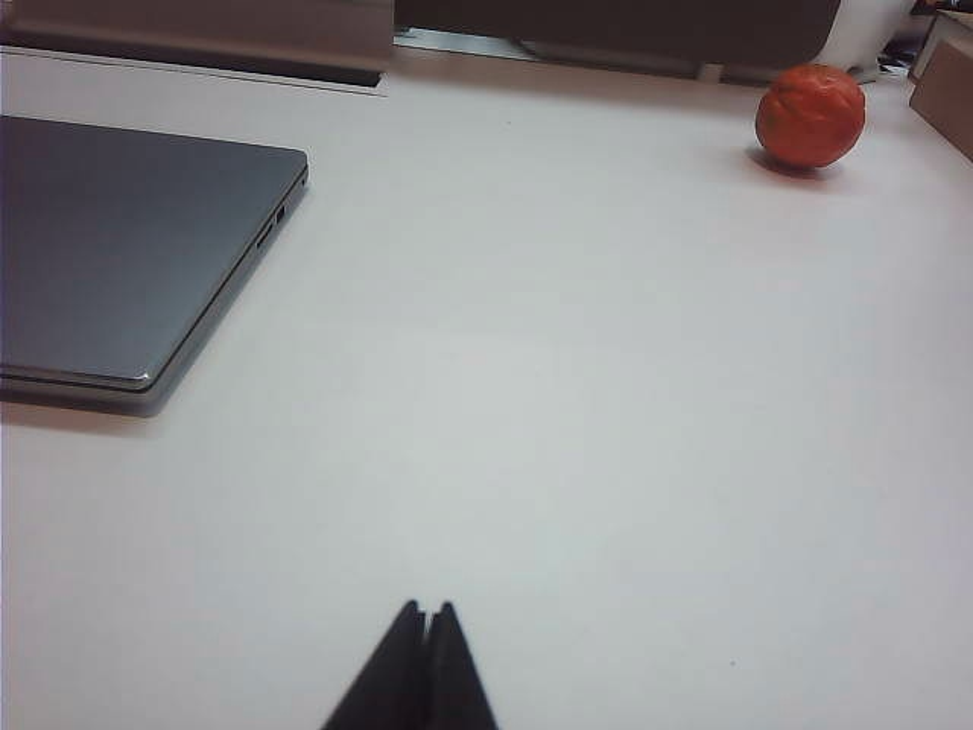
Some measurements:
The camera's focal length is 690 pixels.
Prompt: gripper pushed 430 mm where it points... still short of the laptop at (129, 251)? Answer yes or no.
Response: no

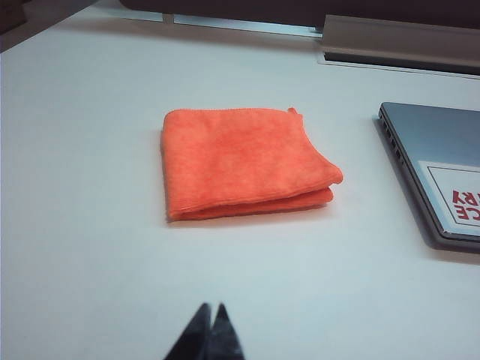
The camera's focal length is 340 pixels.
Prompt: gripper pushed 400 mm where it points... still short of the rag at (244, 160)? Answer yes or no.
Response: no

